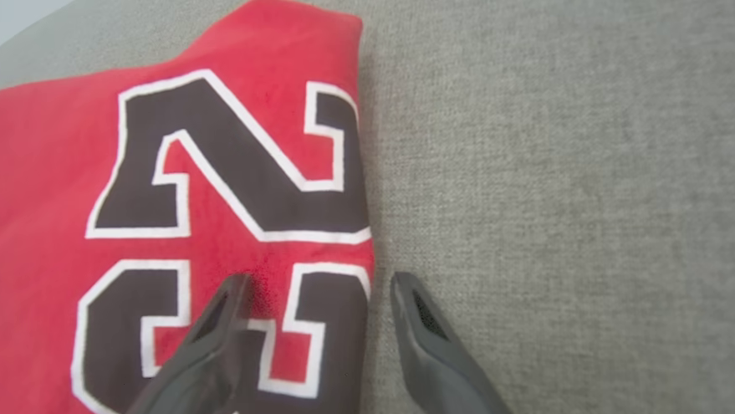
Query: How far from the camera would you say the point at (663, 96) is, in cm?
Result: Approx. 9.8 cm.
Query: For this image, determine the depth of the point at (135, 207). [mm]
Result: Approx. 103 mm.
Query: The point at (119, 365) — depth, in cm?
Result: Approx. 9.4 cm.
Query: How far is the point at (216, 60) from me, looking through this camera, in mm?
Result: Approx. 110 mm.
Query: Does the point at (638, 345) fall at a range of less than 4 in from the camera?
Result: Yes.
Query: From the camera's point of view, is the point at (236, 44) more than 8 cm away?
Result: Yes.
